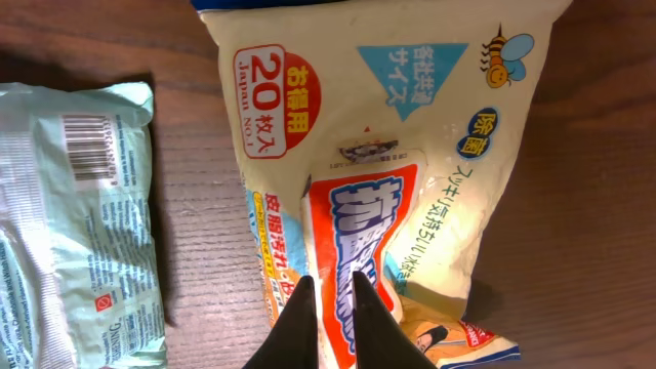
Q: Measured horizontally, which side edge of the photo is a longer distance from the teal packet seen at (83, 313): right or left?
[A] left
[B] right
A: [B]
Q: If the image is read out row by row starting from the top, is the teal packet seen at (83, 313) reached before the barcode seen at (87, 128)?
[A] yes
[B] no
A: [B]
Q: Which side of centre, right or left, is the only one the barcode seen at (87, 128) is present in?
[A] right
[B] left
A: [B]
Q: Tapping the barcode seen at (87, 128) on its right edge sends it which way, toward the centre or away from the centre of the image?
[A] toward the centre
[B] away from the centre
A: [B]
